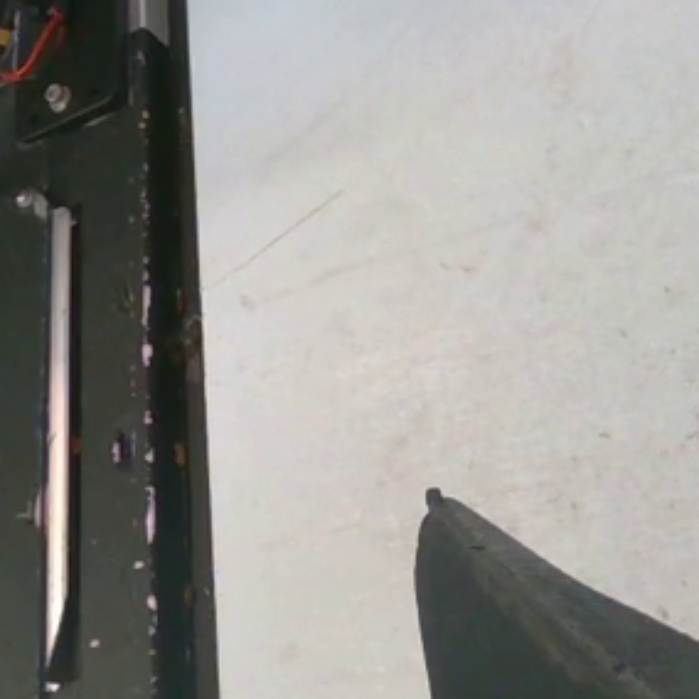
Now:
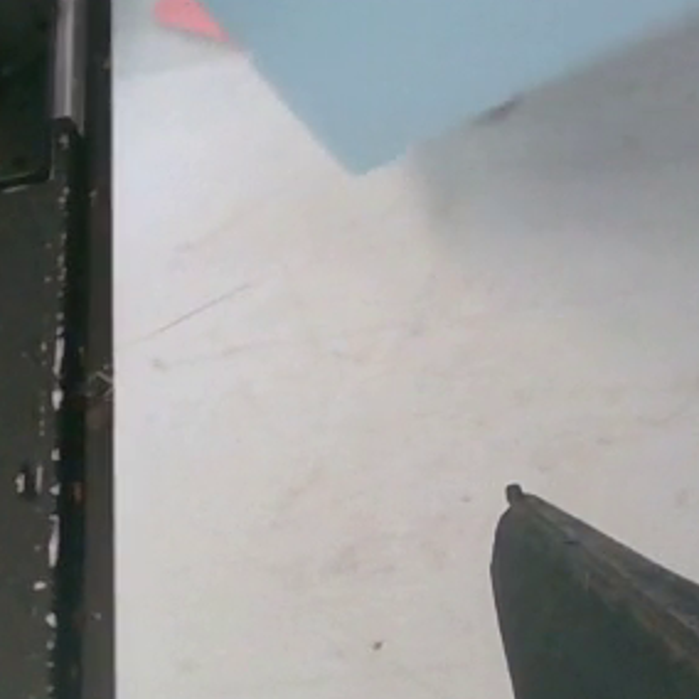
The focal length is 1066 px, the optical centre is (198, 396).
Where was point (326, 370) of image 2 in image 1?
[429, 287]
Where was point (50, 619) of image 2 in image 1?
[150, 601]
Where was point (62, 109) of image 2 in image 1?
[137, 20]
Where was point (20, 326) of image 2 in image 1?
[108, 276]
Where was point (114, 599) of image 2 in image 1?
[216, 575]
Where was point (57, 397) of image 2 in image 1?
[147, 352]
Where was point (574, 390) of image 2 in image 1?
out of view
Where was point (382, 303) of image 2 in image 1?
[493, 194]
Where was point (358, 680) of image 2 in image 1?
hidden
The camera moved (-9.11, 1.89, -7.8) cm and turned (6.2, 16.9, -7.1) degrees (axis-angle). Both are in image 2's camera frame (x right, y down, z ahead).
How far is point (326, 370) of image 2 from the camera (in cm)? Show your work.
Same point in image 1: (429, 287)
Lens distortion: small
With the camera's turn undone = (429, 287) rotated by (-6.2, -16.9, 7.1) degrees = (115, 414)
Disparity in x = 115 - 326 = -211 px
Pixels from centre = 115 - 198 = -83 px
Depth = (focal length * move right - pixels from centre * move ahead) / disparity = (1066 * (-9.11) - (-83) * (-7.8)) / (-211) = (-9711.26 - 647.4) / (-211) = -10358.66 / (-211) = 49.1 cm
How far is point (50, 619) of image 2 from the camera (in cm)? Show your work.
Same point in image 1: (150, 601)
Lens distortion: small
With the camera's turn undone = (150, 601) rotated by (-6.2, -16.9, 7.1) degrees = (-221, 713)
Disparity in x = -221 - 50 = -271 px
Pixels from centre = -221 - 198 = -419 px
Depth = (focal length * move right - pixels from centre * move ahead) / disparity = (1066 * (-9.11) - (-419) * (-7.8)) / (-271) = (-9711.26 - 3268.2) / (-271) = -12979.46 / (-271) = 47.9 cm
